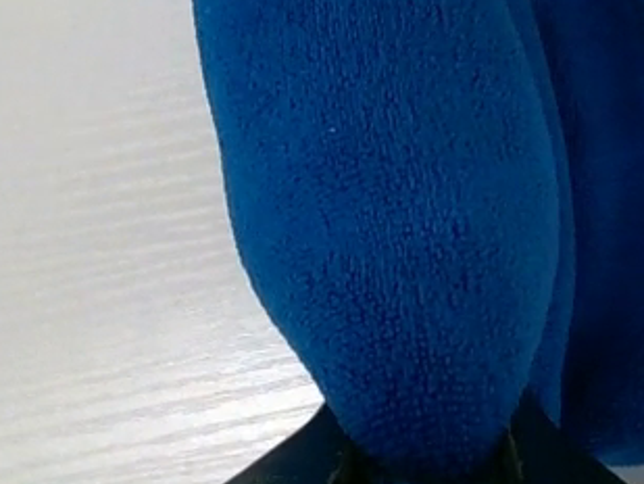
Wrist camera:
<question>If I'm looking through this camera, how far away is pixel (532,190)?</question>
<answer>approx. 132 millimeters</answer>
<question>So which is further, pixel (265,372) or pixel (467,222)?</question>
<answer>pixel (265,372)</answer>
<question>how far away is pixel (511,109) from the camera in this shot</question>
<answer>approx. 134 millimeters</answer>
<question>What distance separates pixel (21,15) from the camera?</question>
<answer>approx. 237 millimeters</answer>
<question>Which of pixel (7,480) and pixel (528,357) is the camera farther from?</question>
<answer>pixel (7,480)</answer>
